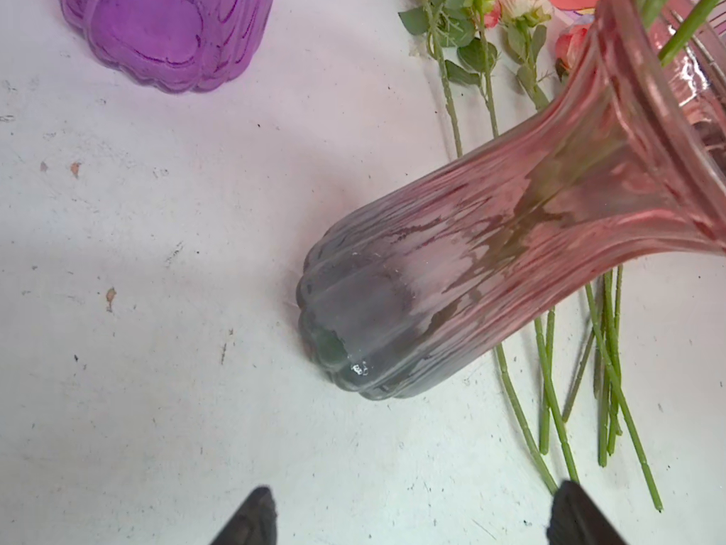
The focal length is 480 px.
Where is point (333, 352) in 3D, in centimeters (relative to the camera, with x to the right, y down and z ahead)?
(-1.3, 3.8, 25.2)

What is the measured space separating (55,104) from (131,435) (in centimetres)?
15.8

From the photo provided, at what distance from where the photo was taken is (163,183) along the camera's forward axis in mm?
266

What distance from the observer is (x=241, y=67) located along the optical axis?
28.3cm

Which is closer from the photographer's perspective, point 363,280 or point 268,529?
point 268,529

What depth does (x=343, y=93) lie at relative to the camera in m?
0.359

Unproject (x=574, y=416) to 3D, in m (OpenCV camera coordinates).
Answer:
(0.171, 0.107, 0.372)

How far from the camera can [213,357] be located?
0.820 ft

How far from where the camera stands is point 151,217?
25.7cm

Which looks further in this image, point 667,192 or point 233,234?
point 233,234

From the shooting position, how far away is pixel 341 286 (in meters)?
0.238

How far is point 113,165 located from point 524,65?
0.426 m

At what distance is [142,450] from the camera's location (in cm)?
22.3

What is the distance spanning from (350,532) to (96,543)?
11.3 centimetres

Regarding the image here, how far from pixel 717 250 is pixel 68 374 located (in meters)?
0.245

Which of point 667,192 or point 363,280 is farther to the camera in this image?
point 363,280

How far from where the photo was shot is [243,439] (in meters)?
0.245
